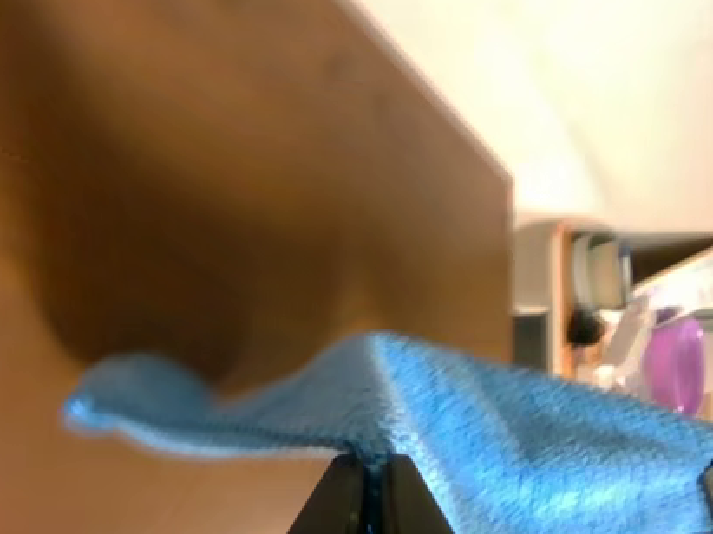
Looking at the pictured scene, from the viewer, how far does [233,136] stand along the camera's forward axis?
1.400ft

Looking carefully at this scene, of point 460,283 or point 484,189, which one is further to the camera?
point 484,189

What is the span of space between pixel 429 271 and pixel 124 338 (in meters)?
0.43

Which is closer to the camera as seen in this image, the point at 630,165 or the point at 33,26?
the point at 33,26

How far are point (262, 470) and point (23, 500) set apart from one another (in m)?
0.18

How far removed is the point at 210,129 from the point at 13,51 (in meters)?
0.14

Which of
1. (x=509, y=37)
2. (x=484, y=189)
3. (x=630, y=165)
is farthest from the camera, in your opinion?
(x=630, y=165)

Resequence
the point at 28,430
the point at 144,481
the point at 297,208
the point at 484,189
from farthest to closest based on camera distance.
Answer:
the point at 484,189, the point at 297,208, the point at 144,481, the point at 28,430

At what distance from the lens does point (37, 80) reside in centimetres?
30.5

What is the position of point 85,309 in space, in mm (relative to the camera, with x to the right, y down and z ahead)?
(-153, 24, 319)

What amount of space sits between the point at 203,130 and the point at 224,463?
23.6cm

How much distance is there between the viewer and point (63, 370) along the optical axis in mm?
305

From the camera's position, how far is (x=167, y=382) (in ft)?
1.18

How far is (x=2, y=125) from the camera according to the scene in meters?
0.29

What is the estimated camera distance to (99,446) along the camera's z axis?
1.051 ft

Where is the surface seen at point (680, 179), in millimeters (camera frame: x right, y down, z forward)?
(607, -164, 1041)

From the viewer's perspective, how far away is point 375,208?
599mm

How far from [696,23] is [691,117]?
229mm

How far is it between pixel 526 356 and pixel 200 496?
958mm

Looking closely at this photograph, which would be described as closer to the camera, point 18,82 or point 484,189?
point 18,82

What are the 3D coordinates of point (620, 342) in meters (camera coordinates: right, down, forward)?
(0.593, 0.170, 1.248)

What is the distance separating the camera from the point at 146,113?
0.36 m

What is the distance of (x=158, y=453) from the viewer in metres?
0.35
